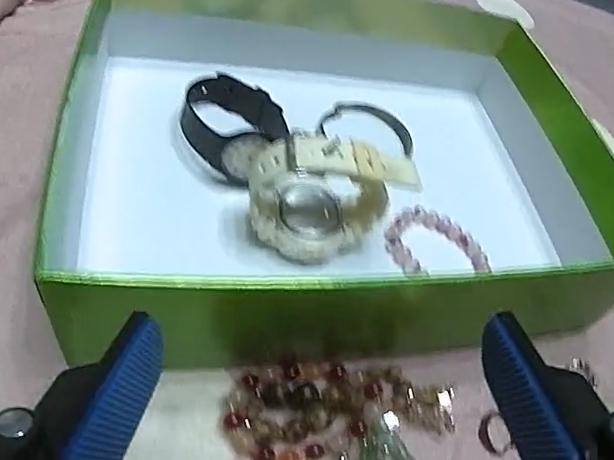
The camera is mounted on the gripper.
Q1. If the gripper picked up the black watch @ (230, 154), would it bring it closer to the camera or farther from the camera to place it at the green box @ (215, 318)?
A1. closer

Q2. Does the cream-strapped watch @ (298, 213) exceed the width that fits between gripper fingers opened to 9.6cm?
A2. nope

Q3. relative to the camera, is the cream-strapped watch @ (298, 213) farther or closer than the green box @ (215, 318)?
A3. farther

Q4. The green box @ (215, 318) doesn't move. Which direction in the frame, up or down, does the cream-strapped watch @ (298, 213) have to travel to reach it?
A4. down

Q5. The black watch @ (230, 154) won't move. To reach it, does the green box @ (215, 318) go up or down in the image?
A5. up

